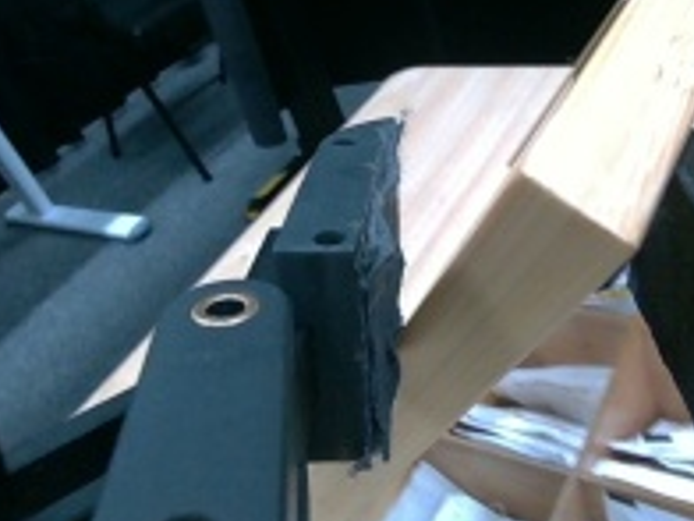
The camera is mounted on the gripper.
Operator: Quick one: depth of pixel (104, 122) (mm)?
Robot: The camera is 2523 millimeters from pixel (104, 122).
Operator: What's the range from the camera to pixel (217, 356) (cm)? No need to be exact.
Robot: 7 centimeters or so.
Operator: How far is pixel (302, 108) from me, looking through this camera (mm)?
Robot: The depth is 1590 millimeters.
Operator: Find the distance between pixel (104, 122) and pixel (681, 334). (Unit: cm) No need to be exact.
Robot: ~260 centimeters
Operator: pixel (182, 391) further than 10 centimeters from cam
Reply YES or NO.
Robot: NO
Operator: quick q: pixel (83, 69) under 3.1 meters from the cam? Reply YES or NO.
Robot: YES
